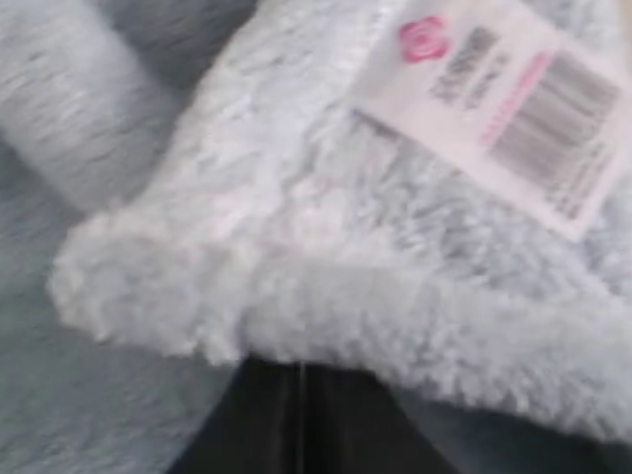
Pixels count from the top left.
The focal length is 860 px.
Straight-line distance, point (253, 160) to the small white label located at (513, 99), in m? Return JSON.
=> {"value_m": 0.045}
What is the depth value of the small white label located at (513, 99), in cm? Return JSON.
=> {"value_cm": 14.1}
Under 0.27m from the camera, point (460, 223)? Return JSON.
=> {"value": true}
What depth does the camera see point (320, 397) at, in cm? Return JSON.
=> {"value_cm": 9.7}
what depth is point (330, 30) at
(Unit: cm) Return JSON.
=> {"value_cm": 13.7}
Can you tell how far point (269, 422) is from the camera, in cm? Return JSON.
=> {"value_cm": 9.1}
